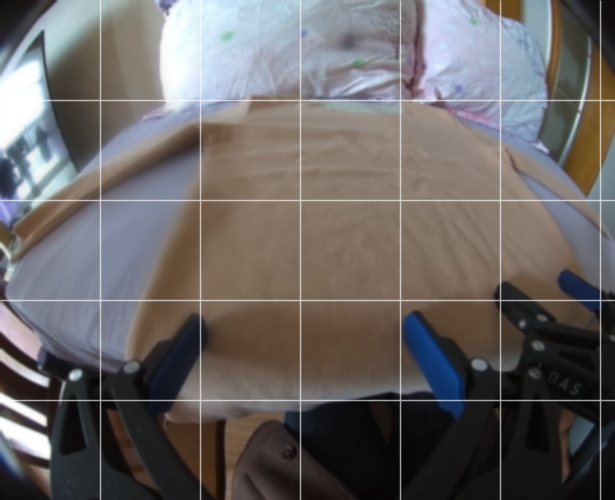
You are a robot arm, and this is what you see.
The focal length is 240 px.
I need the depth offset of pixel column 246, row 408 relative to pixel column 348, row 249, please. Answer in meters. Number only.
-0.046

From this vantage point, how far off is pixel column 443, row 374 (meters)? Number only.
0.067

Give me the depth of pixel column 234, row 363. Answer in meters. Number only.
0.099

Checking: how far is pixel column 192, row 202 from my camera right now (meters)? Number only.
0.162

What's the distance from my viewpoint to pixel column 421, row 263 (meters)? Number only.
0.135

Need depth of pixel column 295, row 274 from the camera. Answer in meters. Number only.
0.131

